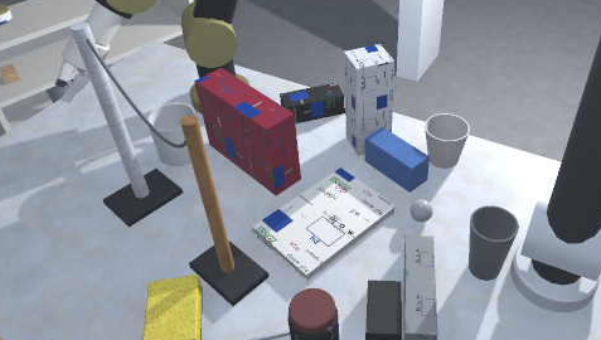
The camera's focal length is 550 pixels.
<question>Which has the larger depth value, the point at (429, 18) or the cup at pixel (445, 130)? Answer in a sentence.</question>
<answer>The point at (429, 18) is deeper.</answer>
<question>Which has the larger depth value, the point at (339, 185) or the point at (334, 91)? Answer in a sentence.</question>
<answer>The point at (334, 91) is deeper.</answer>
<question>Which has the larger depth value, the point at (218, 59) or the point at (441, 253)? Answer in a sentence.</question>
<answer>The point at (218, 59) is deeper.</answer>
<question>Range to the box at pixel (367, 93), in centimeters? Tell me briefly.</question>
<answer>About 100.4 cm.</answer>
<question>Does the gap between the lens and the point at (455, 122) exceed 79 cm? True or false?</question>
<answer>True.</answer>
